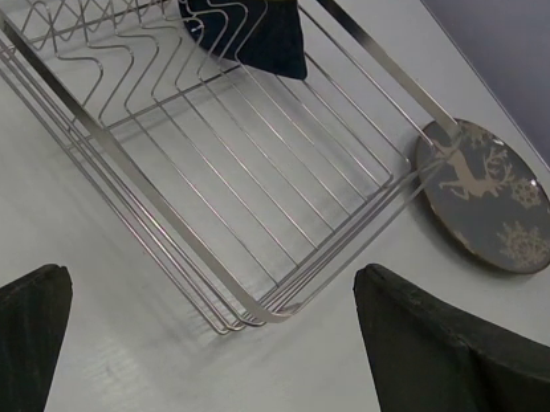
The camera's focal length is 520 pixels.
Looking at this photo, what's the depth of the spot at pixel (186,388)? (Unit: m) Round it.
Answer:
Approximately 0.38 m.
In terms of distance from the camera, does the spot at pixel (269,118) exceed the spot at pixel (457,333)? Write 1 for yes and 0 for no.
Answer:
1
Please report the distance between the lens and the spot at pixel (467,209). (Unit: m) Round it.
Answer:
Approximately 0.63 m.
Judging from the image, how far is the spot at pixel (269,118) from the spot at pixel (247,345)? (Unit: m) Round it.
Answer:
Approximately 0.25 m.
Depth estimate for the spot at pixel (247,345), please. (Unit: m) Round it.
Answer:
Approximately 0.42 m.
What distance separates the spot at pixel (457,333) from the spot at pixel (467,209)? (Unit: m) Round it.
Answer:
Approximately 0.57 m.
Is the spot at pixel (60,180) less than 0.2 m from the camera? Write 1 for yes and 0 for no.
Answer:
0
